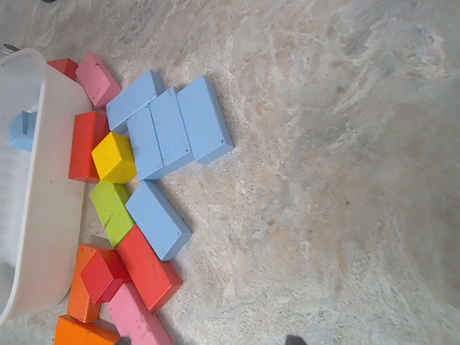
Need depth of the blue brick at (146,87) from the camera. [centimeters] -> 28 cm.
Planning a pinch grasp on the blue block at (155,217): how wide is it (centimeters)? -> 3 cm.
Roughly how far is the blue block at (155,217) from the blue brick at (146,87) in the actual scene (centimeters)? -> 11 cm.
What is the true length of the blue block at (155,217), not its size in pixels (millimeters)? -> 64 mm.
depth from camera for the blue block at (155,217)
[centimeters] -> 25 cm.
